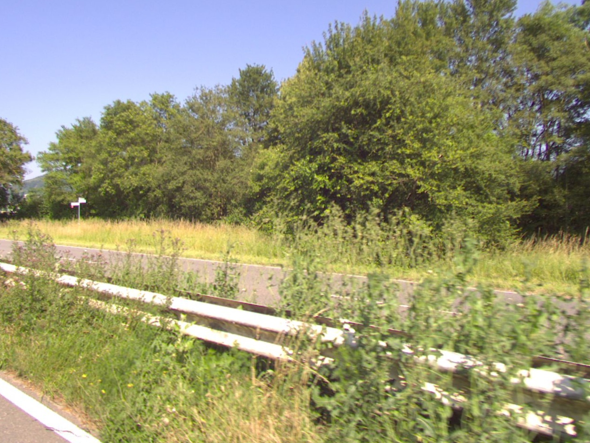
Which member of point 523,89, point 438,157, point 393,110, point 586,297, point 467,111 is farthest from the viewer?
point 523,89

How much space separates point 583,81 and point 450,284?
1475cm

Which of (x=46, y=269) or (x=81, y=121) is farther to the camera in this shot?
(x=81, y=121)

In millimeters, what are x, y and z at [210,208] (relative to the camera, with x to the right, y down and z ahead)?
(-7292, -1058, 40115)

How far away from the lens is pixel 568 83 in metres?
20.5

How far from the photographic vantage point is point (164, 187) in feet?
140

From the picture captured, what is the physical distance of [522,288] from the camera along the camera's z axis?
415 inches

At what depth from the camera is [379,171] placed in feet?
49.1

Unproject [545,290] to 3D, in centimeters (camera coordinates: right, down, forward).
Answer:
(525, 140, 1030)

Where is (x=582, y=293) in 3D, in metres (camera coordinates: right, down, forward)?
(5.77, 1.39, 9.88)

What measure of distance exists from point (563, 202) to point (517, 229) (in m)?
9.29

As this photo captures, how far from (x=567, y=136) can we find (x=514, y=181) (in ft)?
34.1

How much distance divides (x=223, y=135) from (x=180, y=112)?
5.71m

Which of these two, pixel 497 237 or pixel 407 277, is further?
pixel 497 237

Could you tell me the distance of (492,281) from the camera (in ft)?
39.1

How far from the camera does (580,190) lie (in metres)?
22.8

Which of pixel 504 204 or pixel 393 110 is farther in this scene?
pixel 393 110

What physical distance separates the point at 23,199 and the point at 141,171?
35.7 meters

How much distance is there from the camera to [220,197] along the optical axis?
121ft

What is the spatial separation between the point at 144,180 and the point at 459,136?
29829 millimetres

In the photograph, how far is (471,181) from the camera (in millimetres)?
14060

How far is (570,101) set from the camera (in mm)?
23831

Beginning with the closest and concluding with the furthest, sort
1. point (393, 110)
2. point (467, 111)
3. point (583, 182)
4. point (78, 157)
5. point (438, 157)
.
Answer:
point (438, 157) → point (467, 111) → point (393, 110) → point (583, 182) → point (78, 157)
